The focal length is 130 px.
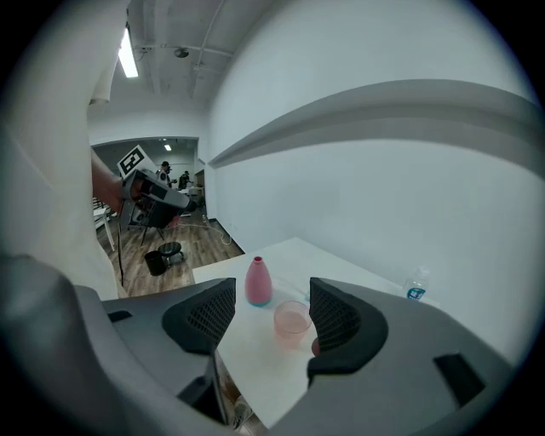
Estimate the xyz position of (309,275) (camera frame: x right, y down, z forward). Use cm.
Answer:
(15.5, 23.7, 47.5)

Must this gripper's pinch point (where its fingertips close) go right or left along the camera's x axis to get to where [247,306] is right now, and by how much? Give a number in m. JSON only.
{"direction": "left", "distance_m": 0.062}

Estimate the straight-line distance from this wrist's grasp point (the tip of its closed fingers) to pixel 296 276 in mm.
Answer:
422

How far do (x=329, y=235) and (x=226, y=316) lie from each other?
2.244 feet

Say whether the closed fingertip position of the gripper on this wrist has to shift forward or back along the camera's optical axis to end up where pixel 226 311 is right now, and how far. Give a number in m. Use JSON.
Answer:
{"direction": "back", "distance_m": 0.028}

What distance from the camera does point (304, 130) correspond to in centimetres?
70.0

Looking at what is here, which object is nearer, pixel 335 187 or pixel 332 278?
pixel 332 278

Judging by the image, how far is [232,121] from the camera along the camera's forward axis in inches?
49.77

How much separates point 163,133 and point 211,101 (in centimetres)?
127.8

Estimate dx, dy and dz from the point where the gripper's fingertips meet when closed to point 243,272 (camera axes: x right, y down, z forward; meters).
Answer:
(-0.102, 0.171, 0.380)

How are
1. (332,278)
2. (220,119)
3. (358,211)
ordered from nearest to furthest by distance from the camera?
(332,278)
(358,211)
(220,119)

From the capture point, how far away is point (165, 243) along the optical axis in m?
1.611

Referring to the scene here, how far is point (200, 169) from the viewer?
3745mm

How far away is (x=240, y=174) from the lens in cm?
158.8

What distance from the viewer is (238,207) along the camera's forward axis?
1.793 metres

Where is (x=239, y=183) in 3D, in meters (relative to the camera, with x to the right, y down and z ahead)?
(-0.402, -0.423, 1.637)

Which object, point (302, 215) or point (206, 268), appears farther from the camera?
point (302, 215)

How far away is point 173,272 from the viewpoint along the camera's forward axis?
1.369 meters

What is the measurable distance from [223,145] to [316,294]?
1930 mm

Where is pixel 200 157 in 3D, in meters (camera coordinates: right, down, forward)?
(-1.669, -1.404, 2.719)

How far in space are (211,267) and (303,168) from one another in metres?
0.729

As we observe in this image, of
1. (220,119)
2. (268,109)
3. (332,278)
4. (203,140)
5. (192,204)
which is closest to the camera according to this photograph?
(192,204)

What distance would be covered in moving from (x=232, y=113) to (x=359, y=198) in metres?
1.554

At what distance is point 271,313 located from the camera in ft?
1.043

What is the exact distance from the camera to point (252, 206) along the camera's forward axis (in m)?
1.404

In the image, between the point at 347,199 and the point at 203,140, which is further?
the point at 203,140

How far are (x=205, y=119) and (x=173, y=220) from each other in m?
3.518
